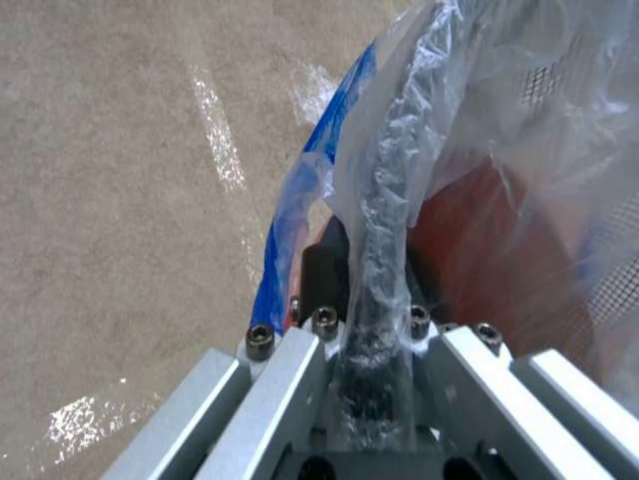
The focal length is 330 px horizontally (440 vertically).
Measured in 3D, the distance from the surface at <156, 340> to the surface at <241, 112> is 32.5 cm.
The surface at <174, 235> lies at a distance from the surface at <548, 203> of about 44.7 cm.
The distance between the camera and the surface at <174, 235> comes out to 47.3 cm.
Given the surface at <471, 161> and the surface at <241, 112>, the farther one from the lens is the surface at <241, 112>.
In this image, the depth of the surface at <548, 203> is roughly 17.7 cm.
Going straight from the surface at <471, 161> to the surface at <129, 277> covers 42.8 cm.
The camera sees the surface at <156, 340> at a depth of 41.9 cm.
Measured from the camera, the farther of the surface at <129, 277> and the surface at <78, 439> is the surface at <129, 277>.
